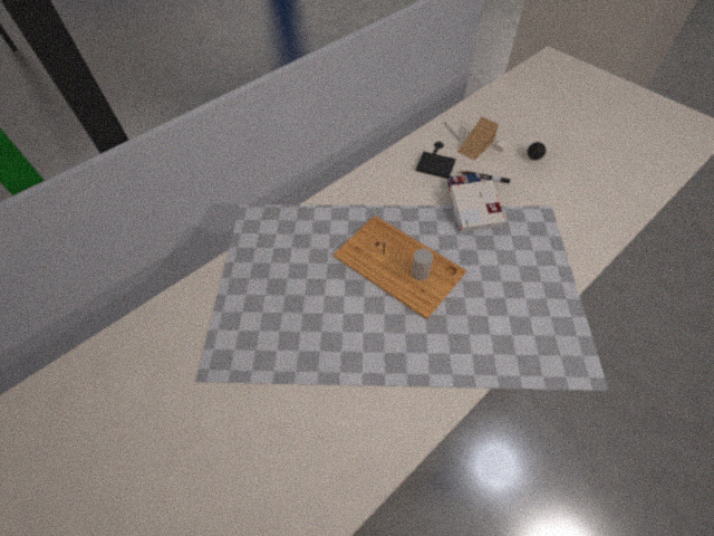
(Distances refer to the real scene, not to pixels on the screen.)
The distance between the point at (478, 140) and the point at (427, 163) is 13.5 centimeters.
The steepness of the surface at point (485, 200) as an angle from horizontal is 13 degrees.
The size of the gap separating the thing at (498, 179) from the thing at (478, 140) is 4.7 centimeters.
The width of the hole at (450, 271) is 2.2 centimeters.
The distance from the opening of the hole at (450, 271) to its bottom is 0.7 centimeters.
